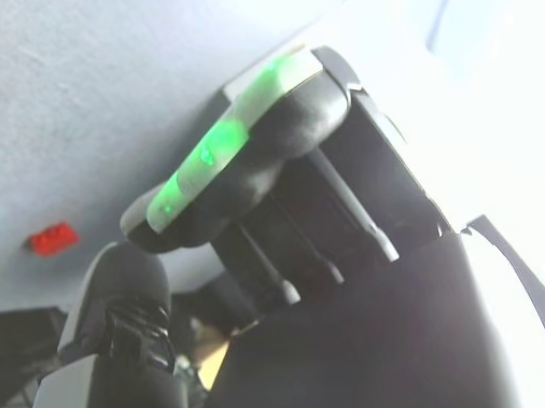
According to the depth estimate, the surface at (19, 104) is 21 cm from the camera.
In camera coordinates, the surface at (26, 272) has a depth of 37 cm.
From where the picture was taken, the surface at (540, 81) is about 35 cm away.
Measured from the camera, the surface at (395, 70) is 27 cm away.
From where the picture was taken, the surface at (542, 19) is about 30 cm away.
